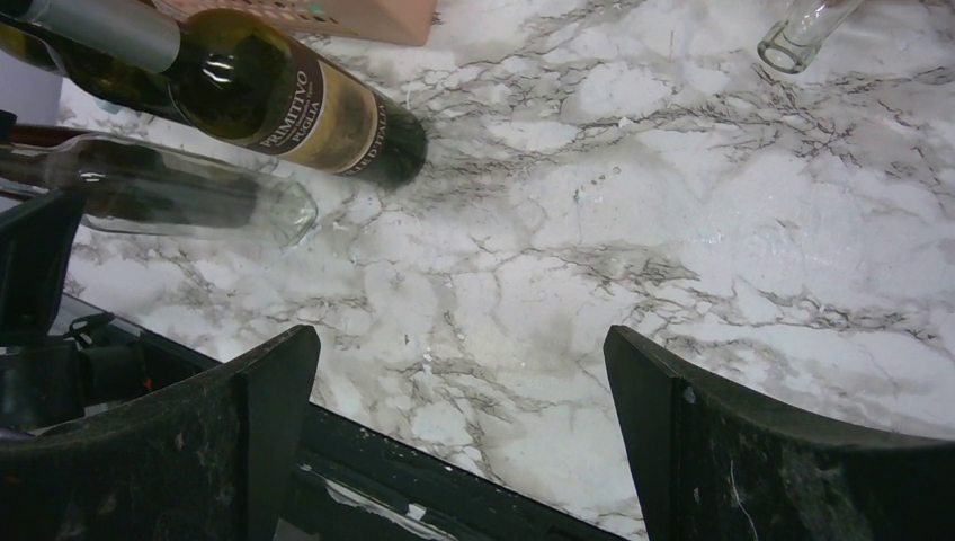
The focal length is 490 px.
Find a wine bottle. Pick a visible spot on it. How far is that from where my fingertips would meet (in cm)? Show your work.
Where the fingertips would meet: at (462, 335), depth ≈ 14.9 cm
Wine bottle: at (160, 191), depth ≈ 34.8 cm
Ahead = object depth - fingertip depth = 34.8 - 14.9 = 19.9 cm
Right of the fingertips ≈ -22.4 cm
Down from the fingertips ≈ -7.8 cm
Straight-line distance = √(ahead² + right² + down²) = √(19.9² + (-22.4)² + (-7.8)²) = 31.0 cm
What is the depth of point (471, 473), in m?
0.42
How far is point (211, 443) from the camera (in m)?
0.09
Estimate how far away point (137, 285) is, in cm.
58.2
